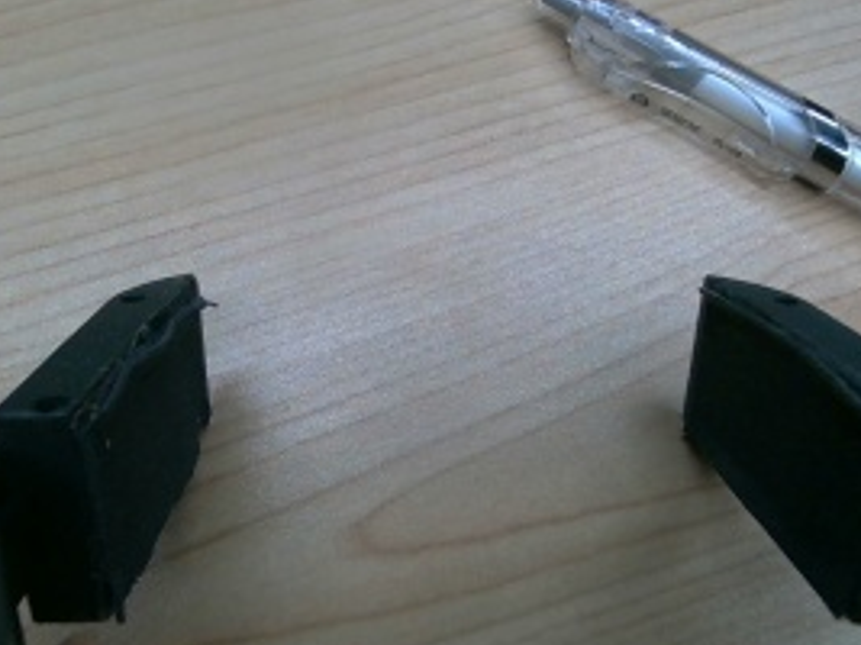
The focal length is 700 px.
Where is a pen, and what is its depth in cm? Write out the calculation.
Position in the image: (807, 143)
Opposite edges: (790, 176), (825, 111)
Apparent size = sqrt((825 - 790)**2 + (176 - 111)**2) = 74 px
Physical size ~ 1.2 cm
Distance from the camera = focal length * physical size / apparent size = 700 * 1.2 / 74 = 11.4 cm
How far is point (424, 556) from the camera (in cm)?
9.5
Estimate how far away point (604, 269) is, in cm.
11.7
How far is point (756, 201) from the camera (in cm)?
12.4
